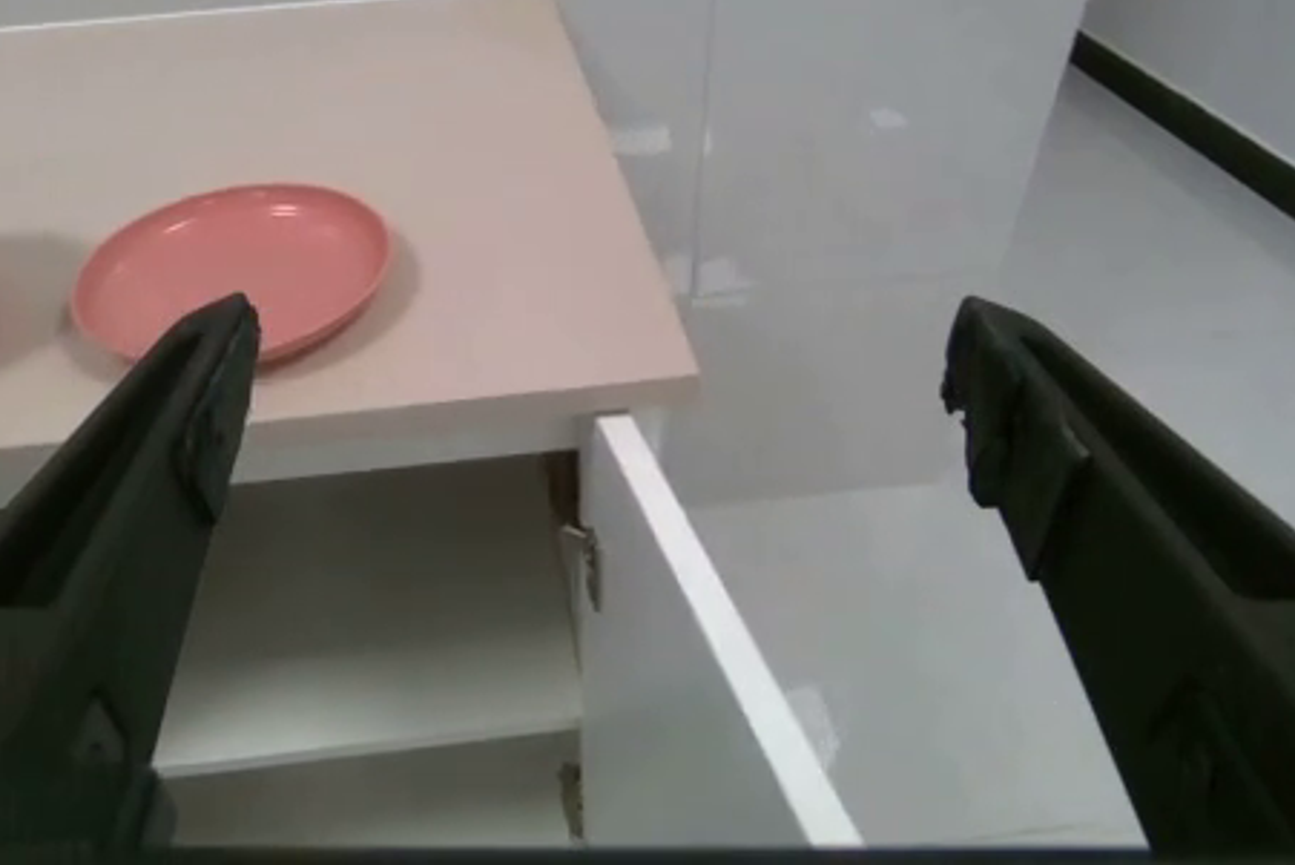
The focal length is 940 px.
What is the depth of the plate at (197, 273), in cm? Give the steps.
Real size ≈ 16.3 cm
Opposite edges: (78, 273), (383, 273)
Size in pixels = 383 − 78 = 305 px
Distance from the camera = focal length × real size / size in pixels = 940 × 16.3 / 305 = 50.2 cm
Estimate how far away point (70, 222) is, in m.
0.57
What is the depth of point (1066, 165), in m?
1.88
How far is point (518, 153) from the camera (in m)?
0.61
